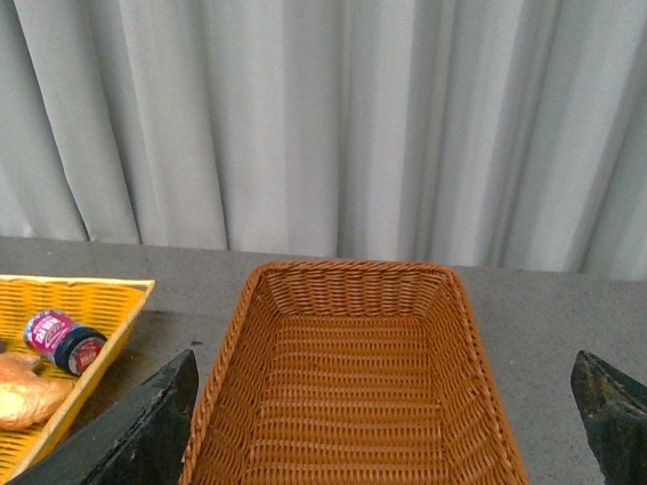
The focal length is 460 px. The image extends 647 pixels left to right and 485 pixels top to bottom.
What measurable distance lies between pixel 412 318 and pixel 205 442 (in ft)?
0.95

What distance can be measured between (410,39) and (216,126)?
0.28 m

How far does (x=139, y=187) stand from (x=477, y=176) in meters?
0.49

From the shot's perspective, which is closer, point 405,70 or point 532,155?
point 405,70

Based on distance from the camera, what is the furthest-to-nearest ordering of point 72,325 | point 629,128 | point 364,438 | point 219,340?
point 629,128
point 219,340
point 72,325
point 364,438

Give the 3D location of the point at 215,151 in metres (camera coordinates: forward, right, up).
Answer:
(0.654, -0.153, 0.129)

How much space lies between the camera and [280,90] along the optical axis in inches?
22.79

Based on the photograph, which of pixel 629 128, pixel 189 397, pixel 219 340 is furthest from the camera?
pixel 629 128

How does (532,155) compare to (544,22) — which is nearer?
(544,22)

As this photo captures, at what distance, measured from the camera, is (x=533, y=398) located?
1.450 feet

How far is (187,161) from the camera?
63.4 cm

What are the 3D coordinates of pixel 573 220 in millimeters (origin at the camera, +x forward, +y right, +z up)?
(625, 351, 30)

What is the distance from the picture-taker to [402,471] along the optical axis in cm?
36.3

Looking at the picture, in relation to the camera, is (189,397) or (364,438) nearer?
(189,397)

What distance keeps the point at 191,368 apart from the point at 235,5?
55.5 cm

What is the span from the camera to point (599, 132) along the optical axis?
56.1 centimetres

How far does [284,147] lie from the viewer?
615 mm

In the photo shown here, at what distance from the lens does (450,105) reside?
0.61 m

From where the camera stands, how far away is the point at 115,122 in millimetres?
656

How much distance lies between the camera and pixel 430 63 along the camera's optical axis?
574 millimetres

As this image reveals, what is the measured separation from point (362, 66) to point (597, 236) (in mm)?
426

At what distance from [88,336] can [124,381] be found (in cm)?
6.1

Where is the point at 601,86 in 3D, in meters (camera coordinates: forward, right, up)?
(0.538, 0.334, 0.188)
